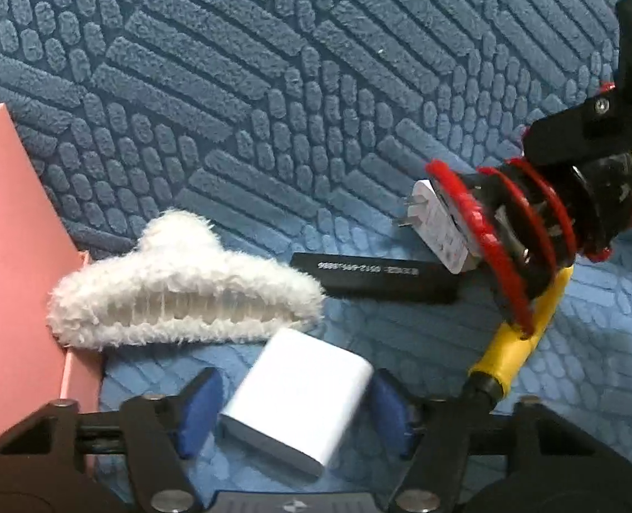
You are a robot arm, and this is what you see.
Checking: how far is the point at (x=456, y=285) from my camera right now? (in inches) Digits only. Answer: 7.7
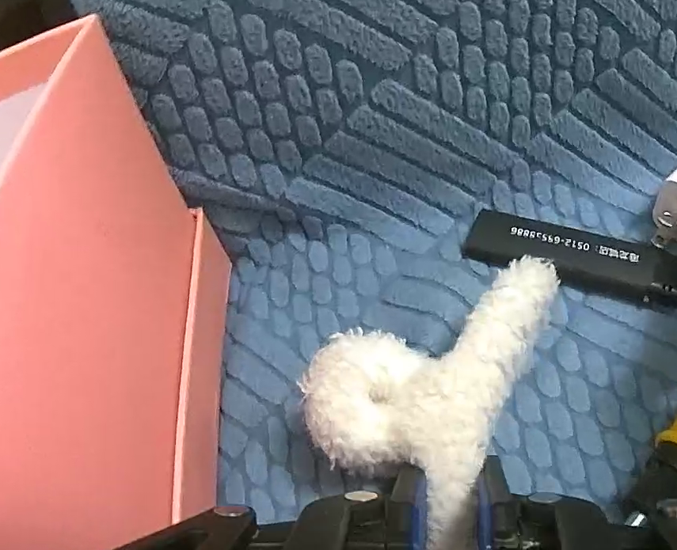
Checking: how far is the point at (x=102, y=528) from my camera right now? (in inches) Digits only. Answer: 4.8
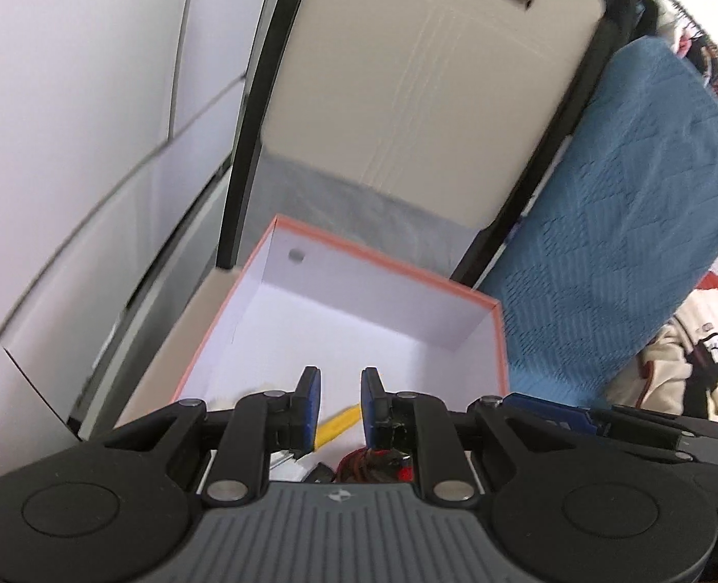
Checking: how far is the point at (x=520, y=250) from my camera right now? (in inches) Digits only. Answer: 18.8
